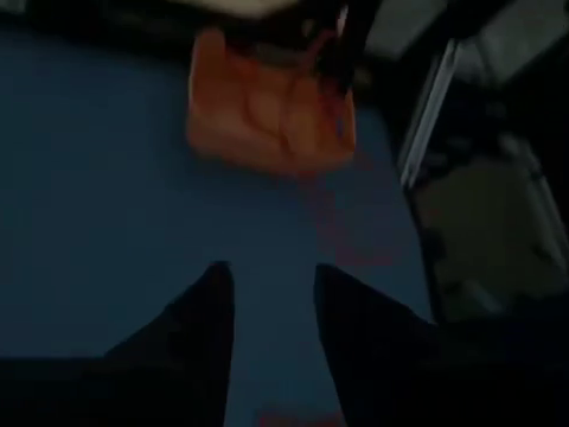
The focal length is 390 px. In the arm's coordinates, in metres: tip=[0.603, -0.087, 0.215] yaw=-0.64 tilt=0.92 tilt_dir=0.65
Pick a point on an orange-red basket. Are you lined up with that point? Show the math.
Orange-red basket: pixel (270, 106)
Going straight down, the gripper lands at: (164, 375)
Offset right in the image ~ 0.080 m
Offset up in the image ~ 0.261 m
Image right, in the arm's axes = (cos(yaw), sin(yaw)) = (cos(-0.64), sin(-0.64)) = (0.802, -0.597)
Image up, in the arm's axes = (-sin(yaw), cos(yaw)) = (0.597, 0.802)
Move = offset right * image right + offset up * image up = 0.080 * (0.802, -0.597) + 0.261 * (0.597, 0.802) = (0.220, 0.162) m
Target = tip + move = (0.603, -0.087) + (0.220, 0.162) = (0.823, 0.075) m
Distance to move = sqrt(0.220**2 + 0.162**2) = 0.273 m
Lined up (within 0.02 m)? 0.273 >= 0.02, so no
